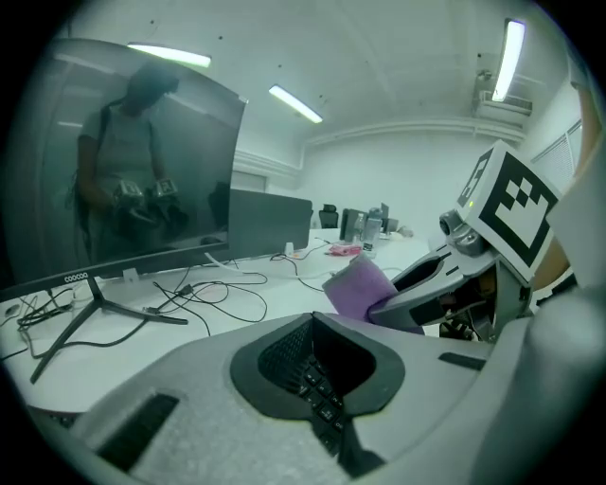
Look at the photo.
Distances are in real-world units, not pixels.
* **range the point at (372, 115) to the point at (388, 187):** 1.63 m.
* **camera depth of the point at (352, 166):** 2.89 m.
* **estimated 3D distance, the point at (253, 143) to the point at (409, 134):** 3.31 m.
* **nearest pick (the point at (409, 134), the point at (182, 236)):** The point at (182, 236).
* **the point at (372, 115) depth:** 2.27 m.
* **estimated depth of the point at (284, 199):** 0.55 m.
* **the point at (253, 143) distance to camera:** 2.77 m.
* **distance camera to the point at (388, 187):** 2.50 m.
